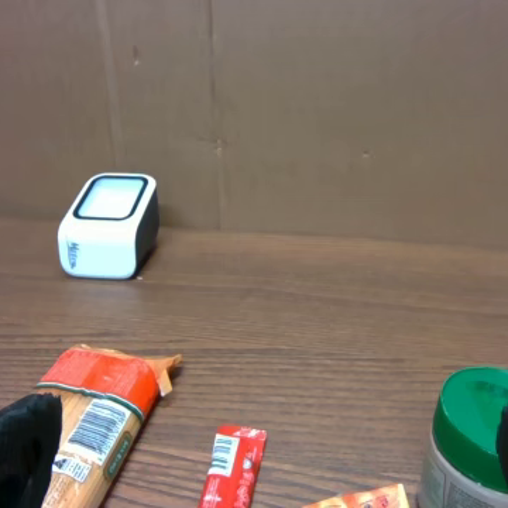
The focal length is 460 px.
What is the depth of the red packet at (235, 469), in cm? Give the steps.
Physical size ≈ 2.8 cm
Opposite edges: (212, 464), (256, 474)
Size in pixels = √((256 − 212)² + (474 − 464)²) = 45 px
Distance from the camera = focal length × physical size / size in pixels = 460 × 2.8 / 45 = 28.6 cm
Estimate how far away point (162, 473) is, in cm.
29.3
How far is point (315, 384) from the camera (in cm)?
36.8
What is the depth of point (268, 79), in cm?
55.4
